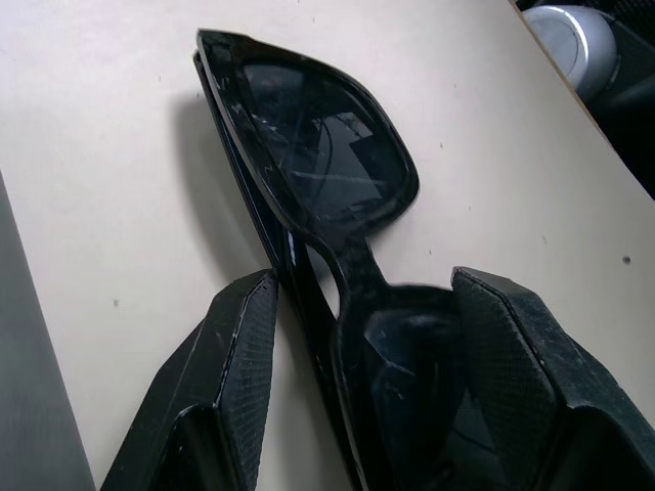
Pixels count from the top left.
For this image, determine the depth of the spot at pixel (x=640, y=205). Use meters. Number only.
Answer:
0.126
From this vantage point, how far off is the spot at pixel (x=181, y=178) in meters? Number only.
Answer:
0.110
quick check: the spot at pixel (x=87, y=262) or the spot at pixel (x=523, y=386) closer to cam?
Answer:
spot at pixel (x=523, y=386)
0.2 meters — is the spot at pixel (x=19, y=375) closer than that to the camera? (yes/no)
Answer:
Yes
how far the spot at pixel (x=335, y=311) from the spot at pixel (x=640, y=205)
Use meters. Number only.
Answer:
0.106
Camera distance of the spot at pixel (x=205, y=68) in meters? Number only.
Answer:
0.112
Let me know the depth of the spot at pixel (x=335, y=311). Use meters. Number only.
Answer:
0.096
